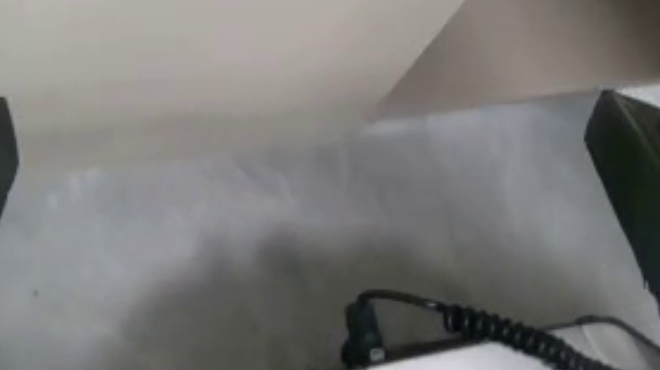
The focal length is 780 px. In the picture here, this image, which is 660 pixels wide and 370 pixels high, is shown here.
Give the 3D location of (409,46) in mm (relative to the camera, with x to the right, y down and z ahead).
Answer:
(53, -97, 544)

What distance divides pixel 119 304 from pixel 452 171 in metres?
0.390

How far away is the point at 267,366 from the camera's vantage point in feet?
2.560

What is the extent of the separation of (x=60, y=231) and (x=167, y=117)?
0.262m

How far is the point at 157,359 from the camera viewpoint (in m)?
0.753

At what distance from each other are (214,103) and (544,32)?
0.407 metres

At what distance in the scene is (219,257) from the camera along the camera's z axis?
2.606 feet

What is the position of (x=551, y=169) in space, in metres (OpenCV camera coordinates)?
(0.249, -0.019, 0.915)

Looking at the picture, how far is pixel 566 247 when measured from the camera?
0.892m

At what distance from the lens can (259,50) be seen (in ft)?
1.594

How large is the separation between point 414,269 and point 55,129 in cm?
43.8

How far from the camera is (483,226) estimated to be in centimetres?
87.5

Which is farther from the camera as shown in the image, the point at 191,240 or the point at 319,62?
the point at 191,240

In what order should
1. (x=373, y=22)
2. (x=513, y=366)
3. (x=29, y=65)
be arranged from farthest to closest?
1. (x=513, y=366)
2. (x=373, y=22)
3. (x=29, y=65)

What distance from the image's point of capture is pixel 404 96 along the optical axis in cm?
75.1

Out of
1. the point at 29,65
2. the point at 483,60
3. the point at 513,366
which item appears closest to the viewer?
the point at 29,65

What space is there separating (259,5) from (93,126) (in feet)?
0.631

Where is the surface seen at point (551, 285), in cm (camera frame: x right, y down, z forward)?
(23.8, 10.9, 87.6)

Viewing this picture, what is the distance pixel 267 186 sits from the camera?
2.711 feet

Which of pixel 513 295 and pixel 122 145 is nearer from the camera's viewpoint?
pixel 122 145

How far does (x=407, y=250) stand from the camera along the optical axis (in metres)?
0.847

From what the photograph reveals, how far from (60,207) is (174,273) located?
0.439 feet

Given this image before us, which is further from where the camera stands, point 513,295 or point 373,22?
point 513,295
